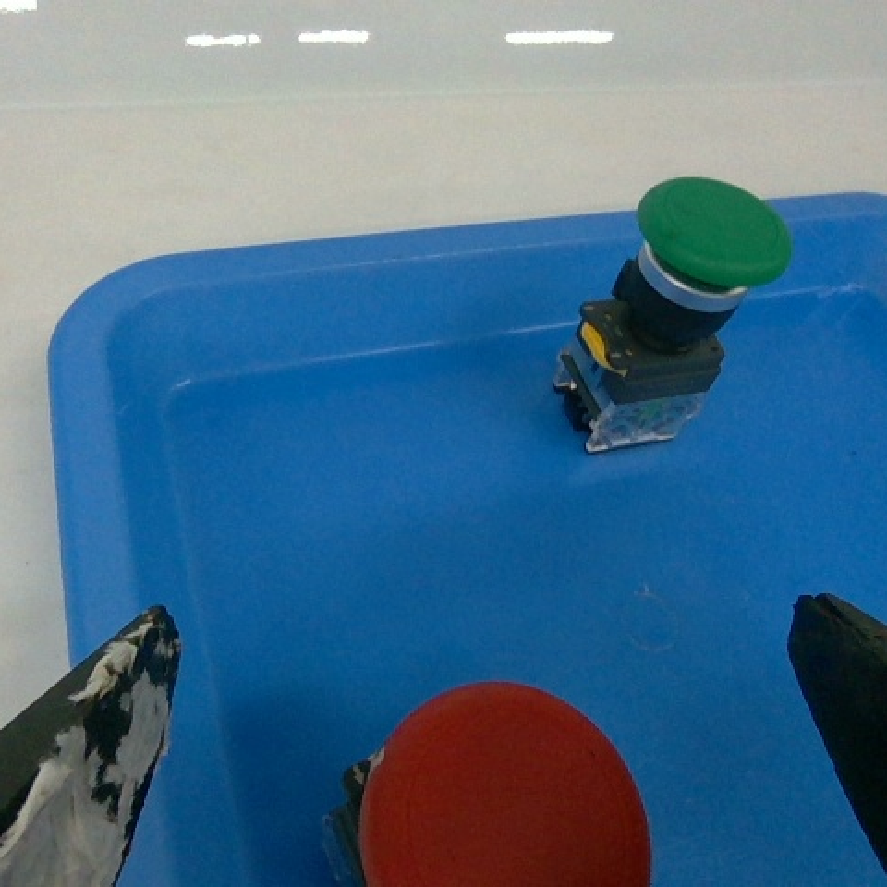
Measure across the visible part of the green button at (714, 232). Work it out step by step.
Physical size ≈ 3.8 cm
Edges: (639, 210), (789, 255)
Size in the image = √((789 - 639)² + (255 - 210)²) = 157 px
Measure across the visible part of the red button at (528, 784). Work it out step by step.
Physical size ≈ 3.7 cm
Edges: (366, 784), (634, 784)
Size in the image = 634 - 366 = 268 px
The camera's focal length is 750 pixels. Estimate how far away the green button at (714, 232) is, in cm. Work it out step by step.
Depth = focal length × physical size / size in the image = 750 × 3.8 / 157 = 18.2 cm
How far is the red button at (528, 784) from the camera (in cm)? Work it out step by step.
Depth = focal length × physical size / size in the image = 750 × 3.7 / 268 = 10.4 cm
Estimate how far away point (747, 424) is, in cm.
24.6
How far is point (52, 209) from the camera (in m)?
0.262
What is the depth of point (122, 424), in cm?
17.9
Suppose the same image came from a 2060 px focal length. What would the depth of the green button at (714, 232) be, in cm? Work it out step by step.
Depth = focal length × physical size / size in the image = 2060 × 3.8 / 157 = 49.9 cm
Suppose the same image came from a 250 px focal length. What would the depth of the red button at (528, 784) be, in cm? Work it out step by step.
Depth = focal length × physical size / size in the image = 250 × 3.7 / 268 = 3.5 cm
